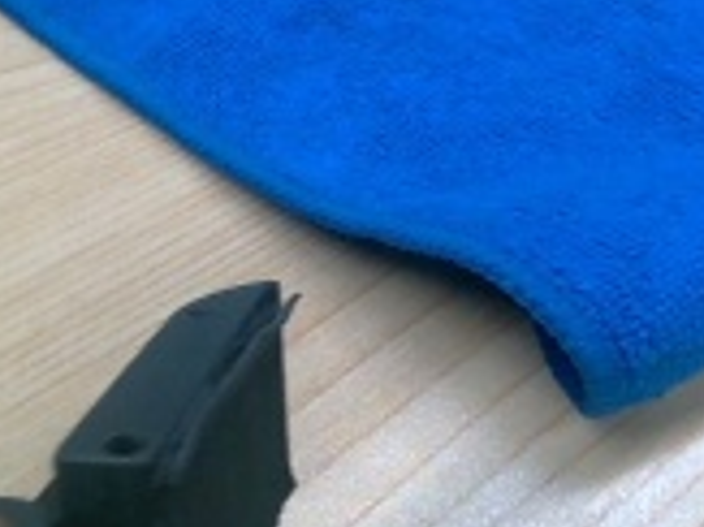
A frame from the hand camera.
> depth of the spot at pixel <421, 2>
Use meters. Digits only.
0.20
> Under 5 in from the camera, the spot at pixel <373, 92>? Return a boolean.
false
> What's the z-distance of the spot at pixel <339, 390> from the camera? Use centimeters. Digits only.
15
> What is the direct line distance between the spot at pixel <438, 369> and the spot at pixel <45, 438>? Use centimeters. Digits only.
6
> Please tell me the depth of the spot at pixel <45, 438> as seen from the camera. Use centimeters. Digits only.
15
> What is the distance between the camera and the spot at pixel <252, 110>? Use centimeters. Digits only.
19
